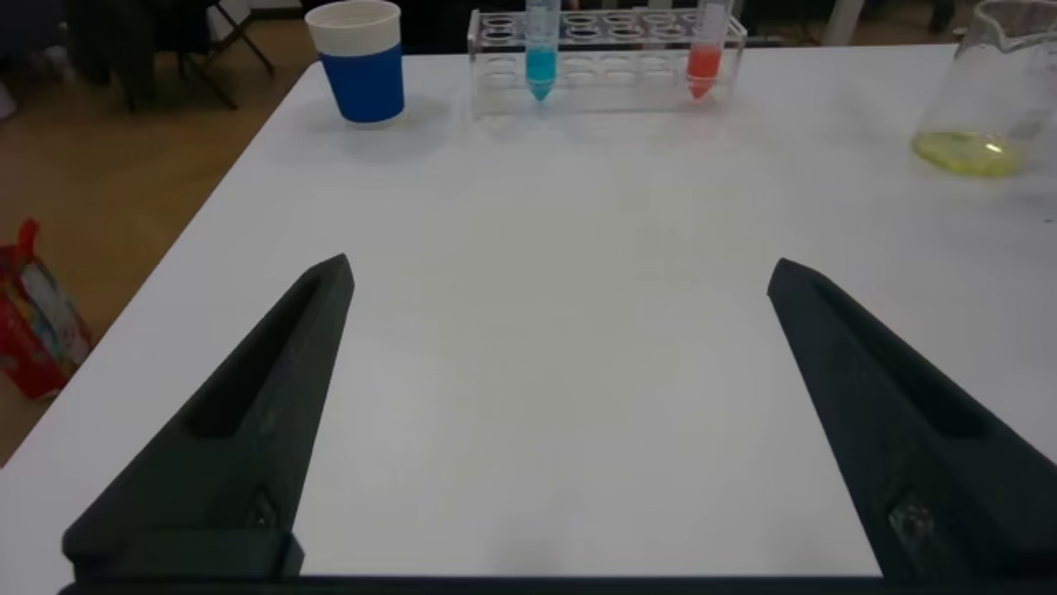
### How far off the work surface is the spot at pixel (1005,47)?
90 mm

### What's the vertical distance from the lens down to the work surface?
226 mm

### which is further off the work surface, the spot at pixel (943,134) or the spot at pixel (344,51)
the spot at pixel (344,51)

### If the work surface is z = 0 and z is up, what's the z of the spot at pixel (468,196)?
0 mm

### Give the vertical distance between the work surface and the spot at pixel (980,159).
17 mm

